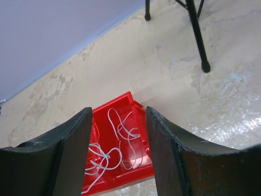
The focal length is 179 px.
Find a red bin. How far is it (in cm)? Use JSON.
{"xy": [127, 166], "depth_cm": 42.9}
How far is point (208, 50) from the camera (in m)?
0.43
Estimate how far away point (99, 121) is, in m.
0.45
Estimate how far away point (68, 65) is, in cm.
68.7
